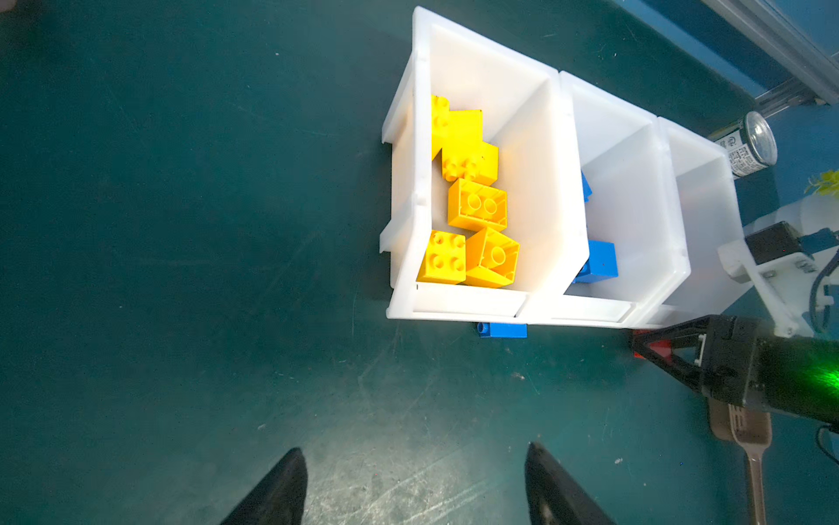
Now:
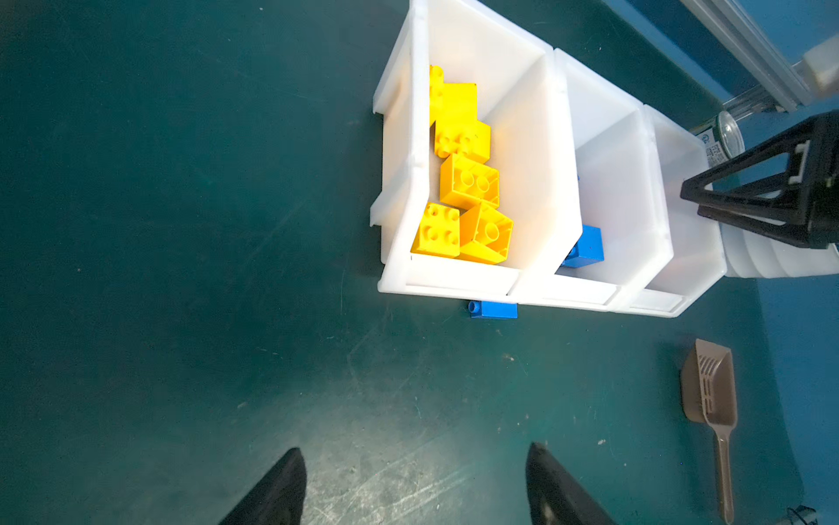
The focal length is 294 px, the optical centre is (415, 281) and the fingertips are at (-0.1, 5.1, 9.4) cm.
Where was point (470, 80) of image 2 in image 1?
[475, 106]
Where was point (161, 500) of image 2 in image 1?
[190, 514]
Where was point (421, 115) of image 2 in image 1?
[423, 153]
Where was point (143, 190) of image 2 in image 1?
[173, 232]
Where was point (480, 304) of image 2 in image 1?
[488, 326]
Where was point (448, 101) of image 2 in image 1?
[453, 129]
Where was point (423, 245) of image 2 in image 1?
[429, 273]
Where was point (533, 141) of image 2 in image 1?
[539, 164]
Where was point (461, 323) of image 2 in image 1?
[470, 343]
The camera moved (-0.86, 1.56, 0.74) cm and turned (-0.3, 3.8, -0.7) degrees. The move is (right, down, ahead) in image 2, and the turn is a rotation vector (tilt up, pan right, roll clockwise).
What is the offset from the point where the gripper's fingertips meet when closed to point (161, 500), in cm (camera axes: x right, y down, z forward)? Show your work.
In image 1: (190, 514)
Lens distortion: small, but non-square pixels can throw off triangulation
Estimated depth ≈ 14.7 cm
Right of the camera ≈ -12.8 cm
Down from the camera ≈ 10.2 cm
From the fingertips = (right, down, depth) - fingertips = (-12.8, 10.2, 14.7) - (-0.1, 5.1, 9.4) = (-12.7, 5.1, 5.3) cm
If I closed now, would that point be between the fingertips? no
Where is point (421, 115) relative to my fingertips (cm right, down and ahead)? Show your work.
In image 1: (423, 153)
Lens distortion: small
With the camera's turn undone = (423, 153) rotated by (0.3, -3.8, 0.7) degrees = (405, 151)
Disparity in y = 151 - 115 = 36 px
Pixels from centre = 151 - 281 = -130 px
Depth = (focal length * move down - pixels from centre * move ahead) / disparity = (294 * 1.56 - (-130) * 0.74) / 36 = (458.64 - (-96.2)) / 36 = 554.84 / 36 = 15.4 cm
Right of the camera ≈ 0.3 cm
Down from the camera ≈ -8.1 cm
From the fingertips = (right, down, depth) - fingertips = (0.3, -8.1, 15.4) - (-0.1, 5.1, 9.4) = (0.4, -13.2, 6.0) cm
If I closed now, would that point be between the fingertips? no
